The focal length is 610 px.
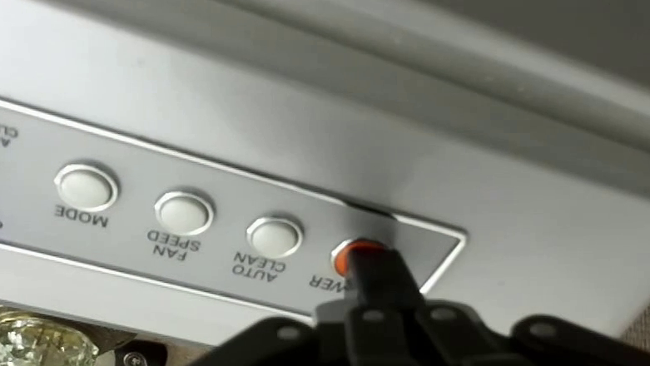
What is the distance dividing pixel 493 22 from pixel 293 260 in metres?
0.080

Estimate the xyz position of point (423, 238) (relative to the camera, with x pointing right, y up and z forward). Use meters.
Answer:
(0.027, -0.015, 0.170)

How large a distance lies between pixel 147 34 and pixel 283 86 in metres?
0.032

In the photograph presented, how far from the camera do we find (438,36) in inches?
5.72

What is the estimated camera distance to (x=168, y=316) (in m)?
0.184

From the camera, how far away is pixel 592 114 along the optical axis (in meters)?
0.168

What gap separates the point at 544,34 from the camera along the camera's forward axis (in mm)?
153

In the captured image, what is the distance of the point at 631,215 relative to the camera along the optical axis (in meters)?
0.174

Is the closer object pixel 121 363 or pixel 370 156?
pixel 370 156

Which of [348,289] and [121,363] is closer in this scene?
[348,289]

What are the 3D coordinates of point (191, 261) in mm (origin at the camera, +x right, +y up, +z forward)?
(-38, -22, 170)

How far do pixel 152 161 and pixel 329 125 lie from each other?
0.144 feet

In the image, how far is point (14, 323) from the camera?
0.611 meters

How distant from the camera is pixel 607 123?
0.560 feet

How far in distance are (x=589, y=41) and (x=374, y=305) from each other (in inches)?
3.41

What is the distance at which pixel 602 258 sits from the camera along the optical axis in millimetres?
183

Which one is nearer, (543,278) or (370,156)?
(370,156)

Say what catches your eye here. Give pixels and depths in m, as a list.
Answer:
- orange power button (342,255): 0.172 m
